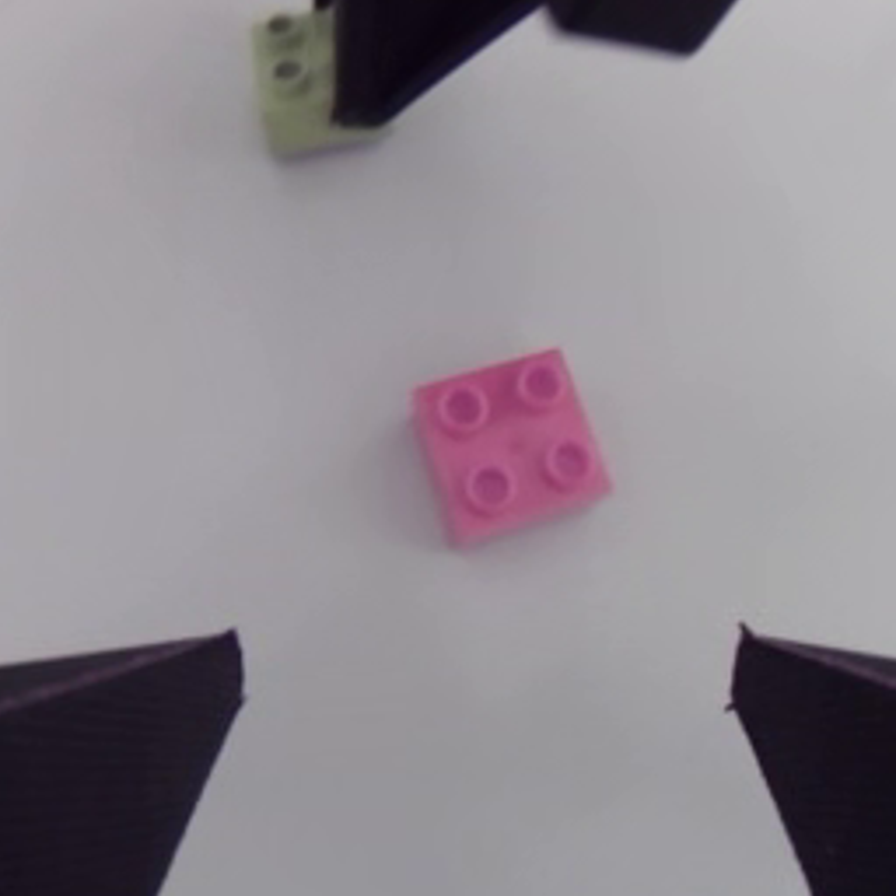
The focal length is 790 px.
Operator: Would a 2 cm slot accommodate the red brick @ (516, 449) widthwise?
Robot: No
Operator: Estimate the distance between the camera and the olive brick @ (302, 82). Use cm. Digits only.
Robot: 16.9
